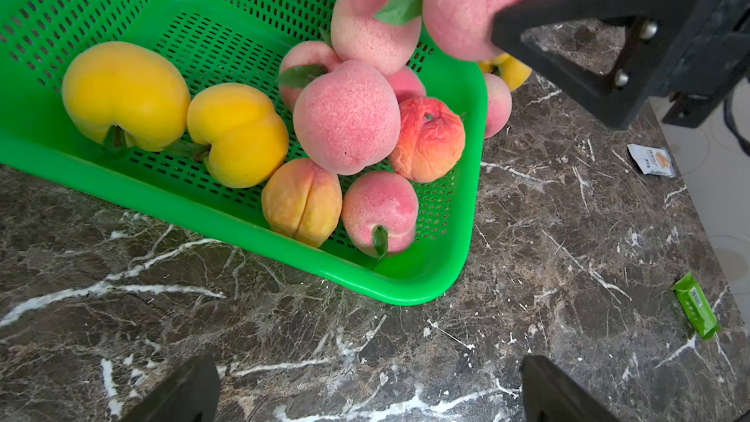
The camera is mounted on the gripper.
Prompt: pointing at the pink peach at (368,41): required horizontal and vertical move
Response: Right by 0.2 centimetres and up by 7.5 centimetres

Prompt: what depth is the pink peach at (368,41) at
Response: 25.7 centimetres

